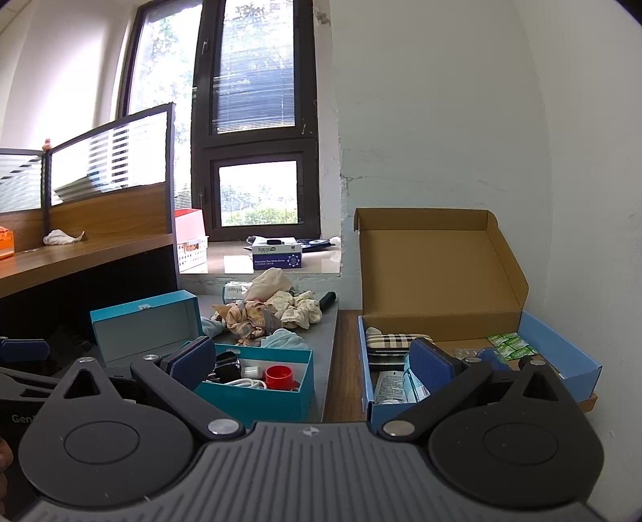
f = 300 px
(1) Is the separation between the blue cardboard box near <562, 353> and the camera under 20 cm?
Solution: No.
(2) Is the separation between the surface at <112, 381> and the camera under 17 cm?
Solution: Yes.
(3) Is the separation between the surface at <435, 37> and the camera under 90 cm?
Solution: Yes.
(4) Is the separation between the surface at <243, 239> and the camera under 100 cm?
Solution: No.
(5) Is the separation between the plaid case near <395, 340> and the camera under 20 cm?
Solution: No.
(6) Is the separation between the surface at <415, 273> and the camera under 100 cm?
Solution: Yes.
